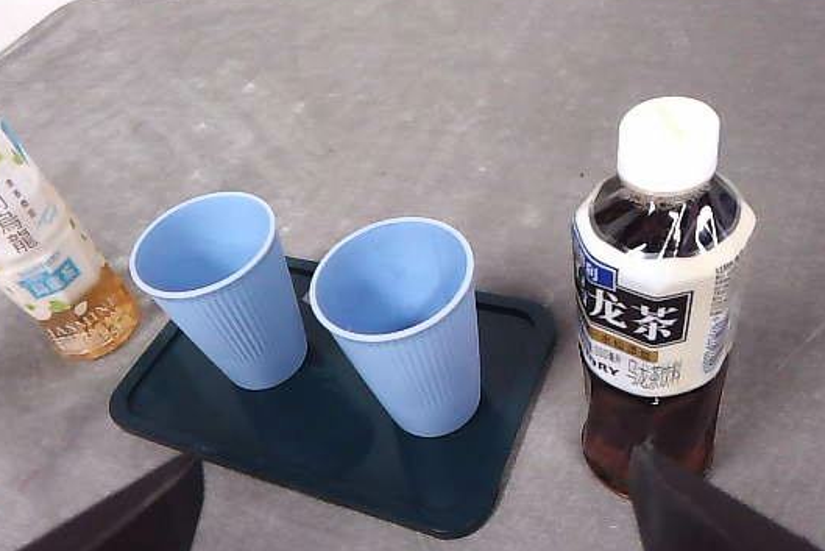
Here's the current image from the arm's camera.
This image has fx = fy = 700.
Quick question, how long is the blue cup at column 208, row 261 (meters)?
Looks like 0.118 m.

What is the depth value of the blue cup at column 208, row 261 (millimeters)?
429 mm, roughly.

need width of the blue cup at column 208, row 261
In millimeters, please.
Something like 73 mm.

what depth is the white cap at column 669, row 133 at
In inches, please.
I'd say 8.8 in.

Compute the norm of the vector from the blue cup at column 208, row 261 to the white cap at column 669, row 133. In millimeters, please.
approx 293 mm

